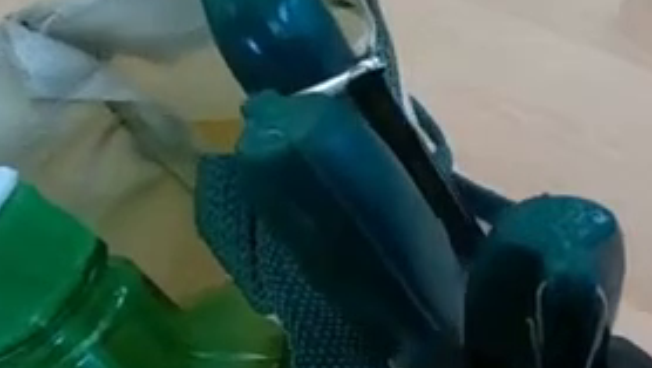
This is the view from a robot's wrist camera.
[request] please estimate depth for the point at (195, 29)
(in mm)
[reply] 157 mm
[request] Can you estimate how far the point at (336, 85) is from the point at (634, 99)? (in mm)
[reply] 197 mm
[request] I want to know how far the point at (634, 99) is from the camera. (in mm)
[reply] 279 mm
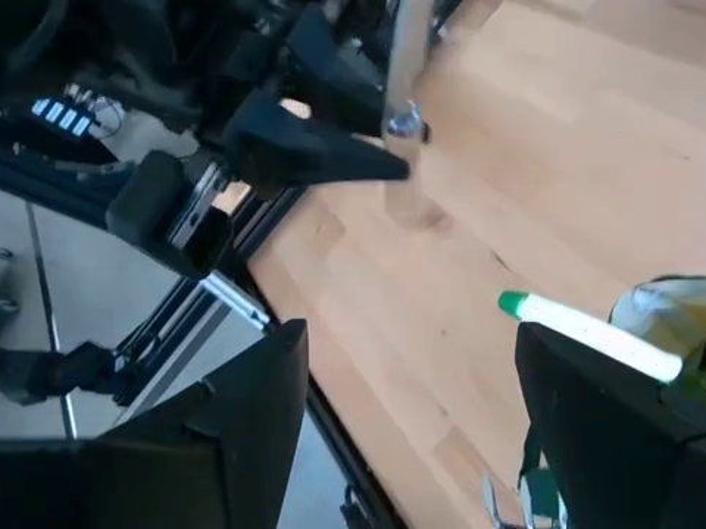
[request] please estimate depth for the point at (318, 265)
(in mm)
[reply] 600 mm
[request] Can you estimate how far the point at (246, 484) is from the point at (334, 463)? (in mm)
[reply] 457 mm
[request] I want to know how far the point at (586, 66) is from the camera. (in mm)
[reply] 467 mm
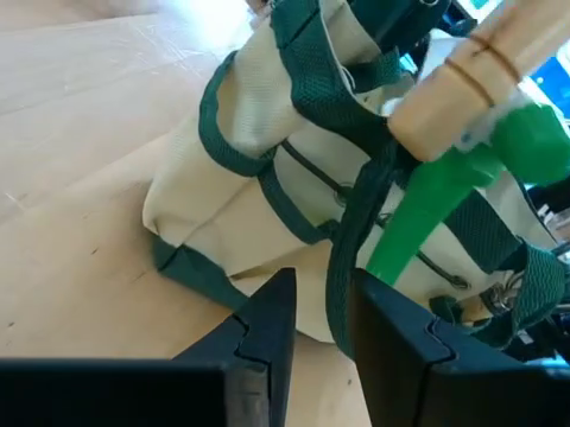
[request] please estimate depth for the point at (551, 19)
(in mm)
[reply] 82 mm
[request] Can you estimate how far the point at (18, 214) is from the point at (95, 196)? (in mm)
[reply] 38 mm
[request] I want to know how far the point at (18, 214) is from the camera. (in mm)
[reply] 171 mm
